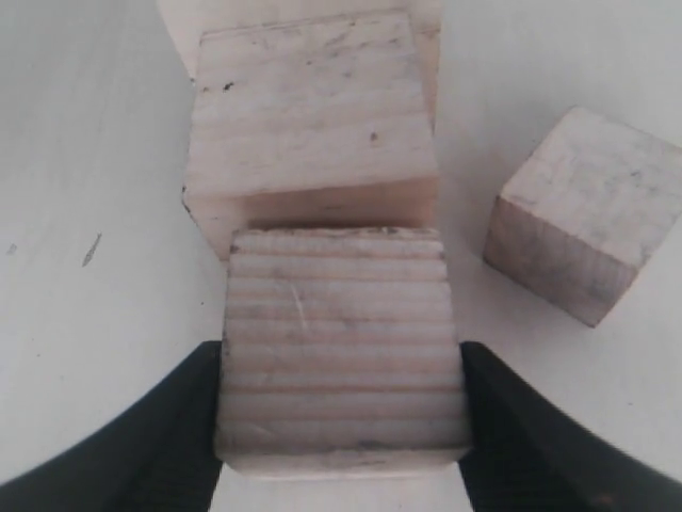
(1) In which lateral direction, left or right, does the smallest cube sit relative to the gripper?
Solution: right
(2) How much reach is still needed along the approach axis to get level with the smallest cube? No need to be exact.
Solution: Close to 0.02 m.
(3) In the tool frame, what's the up-or-down component of the offset to the smallest cube from the tool axis? No need to be exact.
Solution: Shift 0.03 m up to line up.
